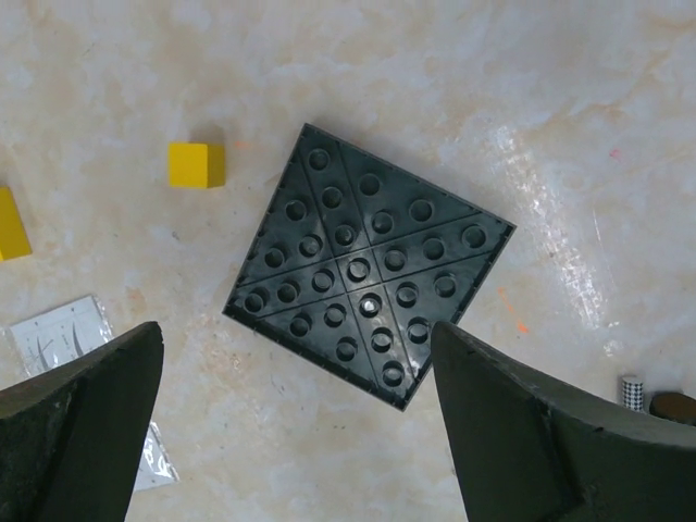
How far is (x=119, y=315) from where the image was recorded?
0.318 meters

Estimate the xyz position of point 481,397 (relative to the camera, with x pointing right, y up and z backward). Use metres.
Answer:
(0.030, -0.031, -0.109)

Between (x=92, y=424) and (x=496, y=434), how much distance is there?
0.276ft

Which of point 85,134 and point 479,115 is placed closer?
point 479,115

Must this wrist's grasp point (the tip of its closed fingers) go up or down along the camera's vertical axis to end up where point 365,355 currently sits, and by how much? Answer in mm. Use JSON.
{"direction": "down", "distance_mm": 36}

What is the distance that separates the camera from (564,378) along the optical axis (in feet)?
0.927

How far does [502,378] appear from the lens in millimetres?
99

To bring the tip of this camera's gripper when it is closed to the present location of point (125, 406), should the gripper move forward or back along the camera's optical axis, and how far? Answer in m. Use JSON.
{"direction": "back", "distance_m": 0.037}

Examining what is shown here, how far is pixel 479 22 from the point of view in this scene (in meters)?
0.251

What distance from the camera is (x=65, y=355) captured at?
0.330 m

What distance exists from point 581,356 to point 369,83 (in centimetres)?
19.6

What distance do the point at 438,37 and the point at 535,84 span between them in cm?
5.6

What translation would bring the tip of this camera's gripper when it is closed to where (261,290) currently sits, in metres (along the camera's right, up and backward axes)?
(-0.038, 0.003, -0.143)

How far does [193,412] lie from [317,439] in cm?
9.1

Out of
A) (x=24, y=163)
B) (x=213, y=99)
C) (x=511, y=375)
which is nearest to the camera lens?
(x=511, y=375)

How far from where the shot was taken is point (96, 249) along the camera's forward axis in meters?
0.310

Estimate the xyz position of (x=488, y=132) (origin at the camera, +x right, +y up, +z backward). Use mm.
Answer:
(75, 70, -261)

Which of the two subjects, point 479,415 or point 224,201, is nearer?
point 479,415

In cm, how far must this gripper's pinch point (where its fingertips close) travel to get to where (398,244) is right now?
13.7

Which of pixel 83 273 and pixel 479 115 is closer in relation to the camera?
pixel 479 115

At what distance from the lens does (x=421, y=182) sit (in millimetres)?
257

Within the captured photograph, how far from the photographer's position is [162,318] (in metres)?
0.313

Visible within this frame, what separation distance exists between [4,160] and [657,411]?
0.435 metres

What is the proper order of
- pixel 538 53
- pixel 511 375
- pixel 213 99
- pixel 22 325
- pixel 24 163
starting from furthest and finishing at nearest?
pixel 22 325 → pixel 24 163 → pixel 213 99 → pixel 538 53 → pixel 511 375

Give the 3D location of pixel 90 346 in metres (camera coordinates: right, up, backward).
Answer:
(-0.186, -0.062, -0.324)

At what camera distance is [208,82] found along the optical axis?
277 millimetres

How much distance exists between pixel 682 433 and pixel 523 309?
8.39 inches
